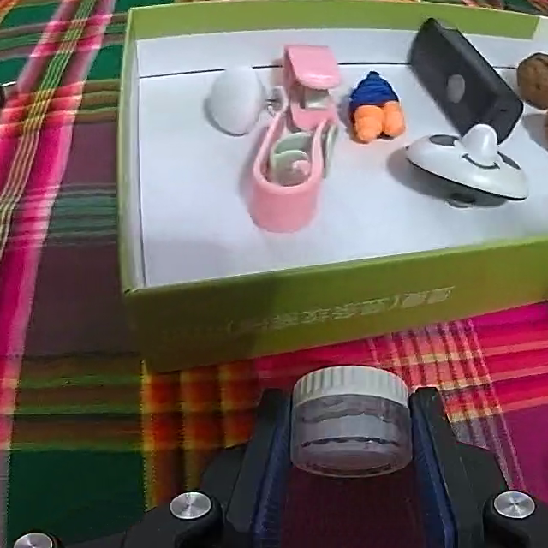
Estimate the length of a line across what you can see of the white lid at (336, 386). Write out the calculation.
Actual span ≈ 2.5 cm
Endpoints: (294, 386), (407, 386)
Span in pixels = 407 - 294 = 113 px
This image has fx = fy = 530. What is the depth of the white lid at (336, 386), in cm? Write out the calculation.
Distance from the camera = focal length · actual span / span in pixels = 530 · 2.5 / 113 = 11.7 cm
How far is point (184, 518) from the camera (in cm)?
7.5
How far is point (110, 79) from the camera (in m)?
0.206
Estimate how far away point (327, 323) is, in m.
0.132
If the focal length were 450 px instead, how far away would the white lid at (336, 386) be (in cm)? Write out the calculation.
Distance from the camera = focal length · actual span / span in pixels = 450 · 2.5 / 113 = 10.0 cm
